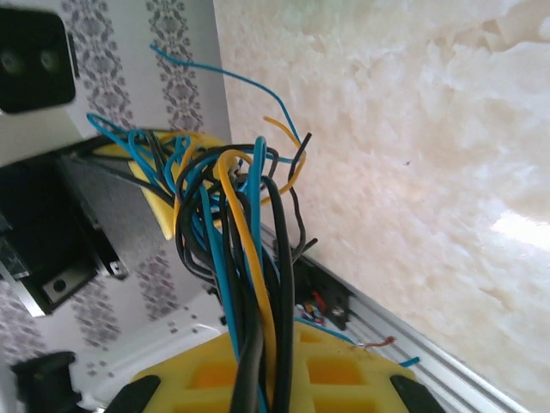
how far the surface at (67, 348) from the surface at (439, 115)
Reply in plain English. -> approx 31.6 in
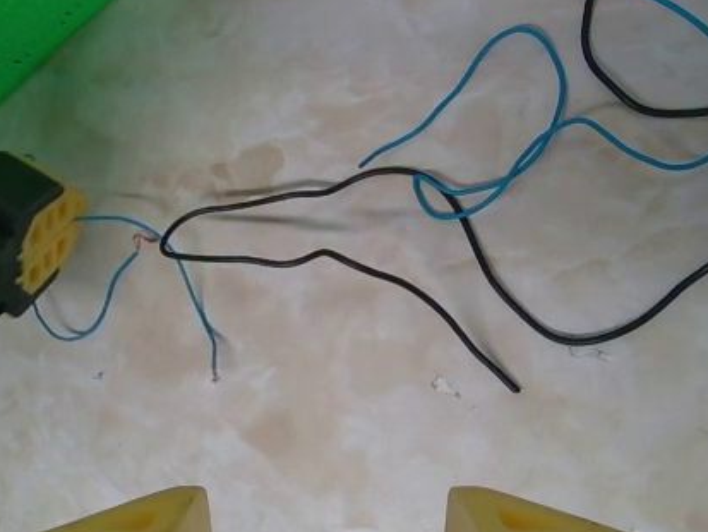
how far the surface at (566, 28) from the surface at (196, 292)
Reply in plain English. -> approx 7.5 in
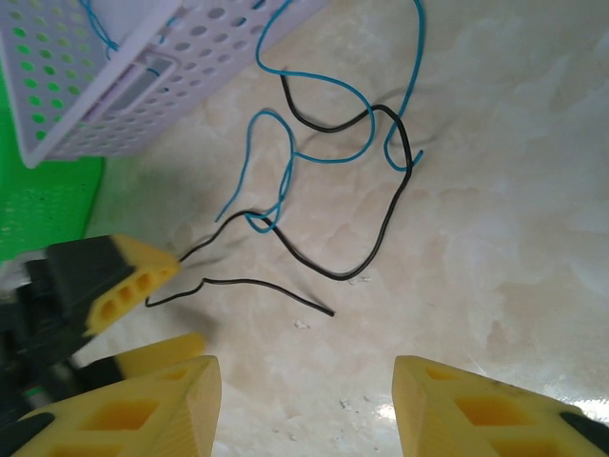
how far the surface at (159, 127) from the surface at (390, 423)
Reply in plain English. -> approx 10.4 in
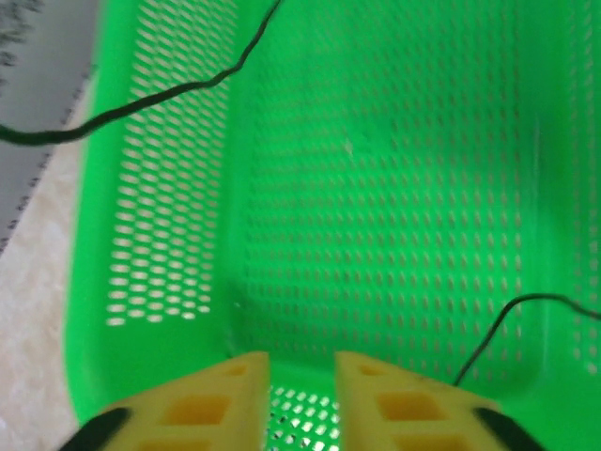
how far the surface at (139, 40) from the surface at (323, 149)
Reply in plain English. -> approx 5.0 in
